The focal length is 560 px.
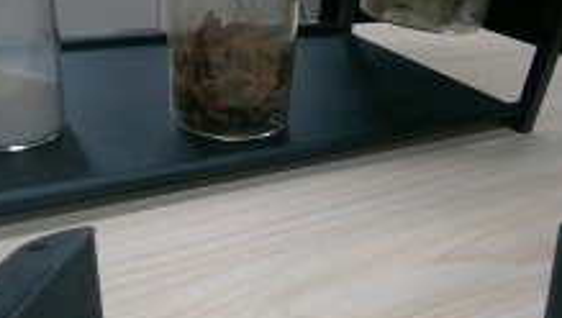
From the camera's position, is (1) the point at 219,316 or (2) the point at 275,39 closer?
(1) the point at 219,316

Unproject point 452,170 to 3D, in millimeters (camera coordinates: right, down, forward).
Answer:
(91, 7, 297)

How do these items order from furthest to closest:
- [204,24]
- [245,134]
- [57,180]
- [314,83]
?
[314,83] > [245,134] > [204,24] > [57,180]

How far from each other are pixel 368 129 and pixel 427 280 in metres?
0.112

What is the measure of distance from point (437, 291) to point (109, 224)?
132 millimetres

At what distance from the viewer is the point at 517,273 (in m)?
0.219

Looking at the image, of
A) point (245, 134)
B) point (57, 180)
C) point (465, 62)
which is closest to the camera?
point (57, 180)

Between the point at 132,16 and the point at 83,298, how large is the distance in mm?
1640

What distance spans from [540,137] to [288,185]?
183 millimetres

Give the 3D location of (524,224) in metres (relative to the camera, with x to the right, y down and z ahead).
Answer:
(0.112, 0.030, 0.254)

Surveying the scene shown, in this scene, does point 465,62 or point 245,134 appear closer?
point 245,134

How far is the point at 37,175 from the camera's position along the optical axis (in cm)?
23.8

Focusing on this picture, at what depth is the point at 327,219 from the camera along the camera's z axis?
0.793 ft

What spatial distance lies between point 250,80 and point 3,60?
0.357ft

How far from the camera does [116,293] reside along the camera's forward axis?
0.615 ft

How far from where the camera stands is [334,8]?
147.4cm

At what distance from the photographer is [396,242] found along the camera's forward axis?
23.0 cm

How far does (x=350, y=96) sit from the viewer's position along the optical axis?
1.176 feet

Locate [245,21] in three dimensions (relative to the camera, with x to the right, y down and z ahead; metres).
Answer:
(-0.017, -0.062, 0.263)

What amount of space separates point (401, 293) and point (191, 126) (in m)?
0.142

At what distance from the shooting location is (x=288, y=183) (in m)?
0.269

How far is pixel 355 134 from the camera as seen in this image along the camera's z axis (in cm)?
29.6

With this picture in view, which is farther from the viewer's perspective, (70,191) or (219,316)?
(70,191)
